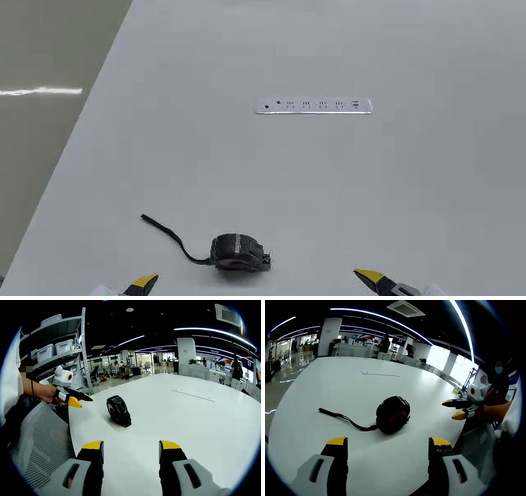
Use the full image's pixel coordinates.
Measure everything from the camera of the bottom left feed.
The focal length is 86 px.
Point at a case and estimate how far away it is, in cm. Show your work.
Location: (117, 410)
Opposite edges: (112, 396), (124, 425)
Apparent size = sqrt((124 - 112)^2 + (425 - 396)^2) = 31 px
Physical size ≈ 10.3 cm
Distance from the camera = focal length * physical size / apparent size = 86 * 10.3 / 31 = 28.6 cm
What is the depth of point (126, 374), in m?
4.726
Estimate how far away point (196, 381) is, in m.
0.668
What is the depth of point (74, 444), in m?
0.202
